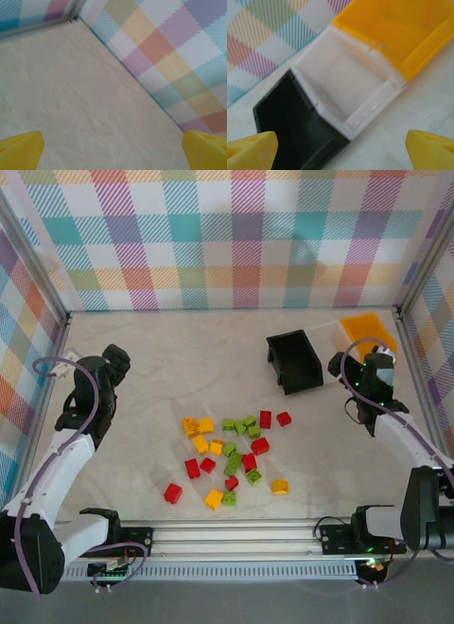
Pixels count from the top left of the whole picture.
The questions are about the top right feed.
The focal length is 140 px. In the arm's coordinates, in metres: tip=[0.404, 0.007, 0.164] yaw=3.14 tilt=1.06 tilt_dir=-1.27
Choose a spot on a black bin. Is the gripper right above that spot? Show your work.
Black bin: pixel (287, 120)
Going straight down, the gripper lands at: (388, 153)
Offset right in the image ~ -0.219 m
Offset up in the image ~ 0.079 m
Image right, in the arm's axes = (cos(yaw), sin(yaw)) = (cos(3.14), sin(3.14)) = (-1.000, 0.002)
Image up, in the arm's axes = (-sin(yaw), cos(yaw)) = (-0.002, -1.000)
Move = offset right * image right + offset up * image up = -0.219 * (-1.000, 0.002) + 0.079 * (-0.002, -1.000) = (0.219, -0.079) m
New position = tip + move = (0.404, 0.007) + (0.219, -0.079) = (0.623, -0.072) m
Distance to move = sqrt(0.219**2 + (-0.079)**2) = 0.233 m
Lined up (within 0.02 m)? 0.233 >= 0.02, so no
